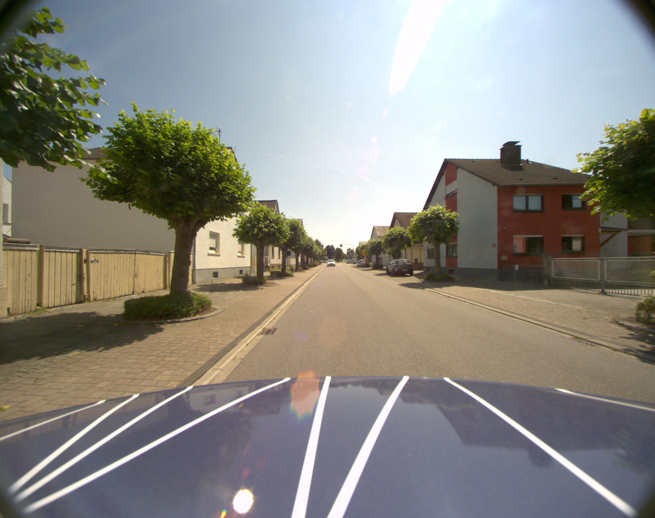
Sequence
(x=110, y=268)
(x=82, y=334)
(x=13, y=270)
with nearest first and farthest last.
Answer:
(x=82, y=334) < (x=13, y=270) < (x=110, y=268)

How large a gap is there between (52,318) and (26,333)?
1.27m

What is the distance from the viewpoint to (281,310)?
25.2 ft

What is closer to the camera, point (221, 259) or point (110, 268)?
point (110, 268)

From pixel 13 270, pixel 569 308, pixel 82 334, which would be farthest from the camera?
pixel 569 308

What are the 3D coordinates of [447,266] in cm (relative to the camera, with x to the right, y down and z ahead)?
(1086, 44, 2105)

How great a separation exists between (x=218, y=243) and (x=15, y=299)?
10070mm

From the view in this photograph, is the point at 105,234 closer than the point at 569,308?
No

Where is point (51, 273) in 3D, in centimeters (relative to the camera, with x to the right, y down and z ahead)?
(-761, 33, 630)

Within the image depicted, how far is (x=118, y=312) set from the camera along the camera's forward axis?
663cm

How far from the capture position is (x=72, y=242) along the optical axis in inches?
489

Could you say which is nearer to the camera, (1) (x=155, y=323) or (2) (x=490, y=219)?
(1) (x=155, y=323)

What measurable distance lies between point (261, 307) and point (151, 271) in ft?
17.9

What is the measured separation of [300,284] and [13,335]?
11.5m

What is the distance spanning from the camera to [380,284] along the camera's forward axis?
1434 cm

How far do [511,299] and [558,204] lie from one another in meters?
10.6

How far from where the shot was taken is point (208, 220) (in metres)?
5.60

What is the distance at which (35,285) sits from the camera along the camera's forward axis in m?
5.93

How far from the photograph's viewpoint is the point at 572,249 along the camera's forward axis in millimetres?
14709

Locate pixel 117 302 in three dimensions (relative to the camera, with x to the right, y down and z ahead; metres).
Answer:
(-7.28, 1.41, 7.90)

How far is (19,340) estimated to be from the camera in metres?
4.37

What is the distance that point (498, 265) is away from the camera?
48.4ft

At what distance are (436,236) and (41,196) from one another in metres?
23.3
